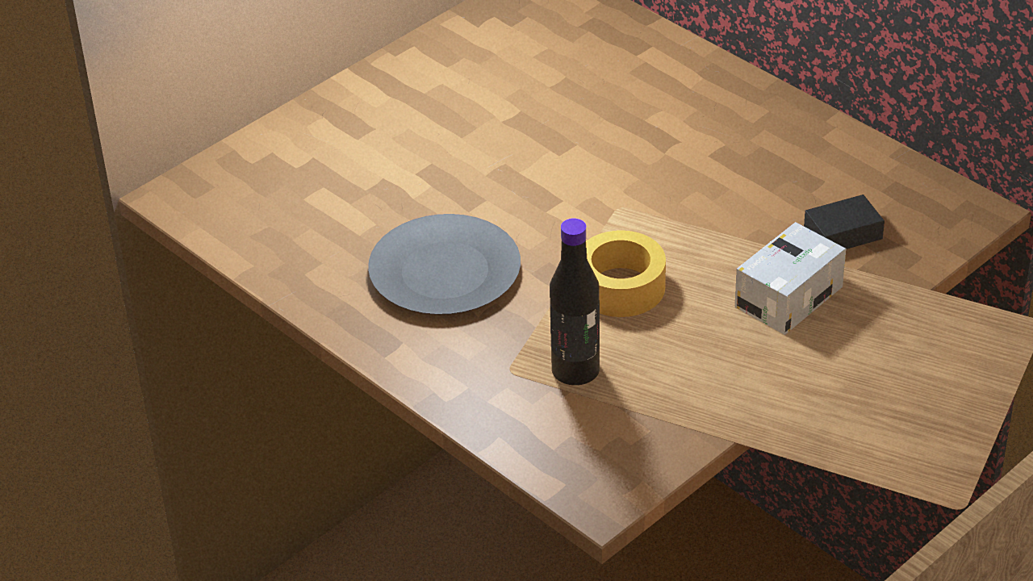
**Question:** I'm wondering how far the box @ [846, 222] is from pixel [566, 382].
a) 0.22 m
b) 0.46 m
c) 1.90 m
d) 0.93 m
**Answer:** b) 0.46 m

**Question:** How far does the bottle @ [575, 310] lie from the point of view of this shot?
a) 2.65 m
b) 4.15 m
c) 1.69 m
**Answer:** a) 2.65 m

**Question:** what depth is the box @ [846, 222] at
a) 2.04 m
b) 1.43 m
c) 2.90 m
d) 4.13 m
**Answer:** c) 2.90 m

